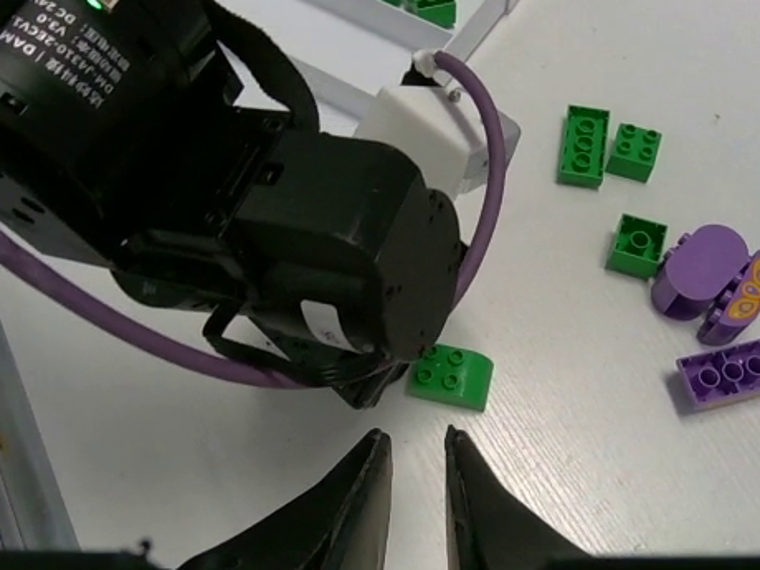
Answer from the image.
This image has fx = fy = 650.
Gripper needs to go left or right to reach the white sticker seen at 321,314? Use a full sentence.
With the gripper as reference, the white sticker seen at 321,314 sits to the left.
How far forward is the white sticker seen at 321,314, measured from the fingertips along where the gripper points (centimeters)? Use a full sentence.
The gripper's remaining advance to be level with the white sticker seen at 321,314 is 6.3 cm.
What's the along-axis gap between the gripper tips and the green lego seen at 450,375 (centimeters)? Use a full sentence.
Only counting the approach direction, the green lego seen at 450,375 is forward of the fingertip plane by 16.6 cm.
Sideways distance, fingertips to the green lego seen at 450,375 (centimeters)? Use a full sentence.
Centering the tool tip on the green lego seen at 450,375 calls for a sideways translation of 0.8 cm to the right.
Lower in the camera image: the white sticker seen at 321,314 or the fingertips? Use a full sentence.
In the camera image, the fingertips appear lower than the white sticker seen at 321,314.
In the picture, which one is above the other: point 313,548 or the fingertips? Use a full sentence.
In the picture, the fingertips are above point 313,548.
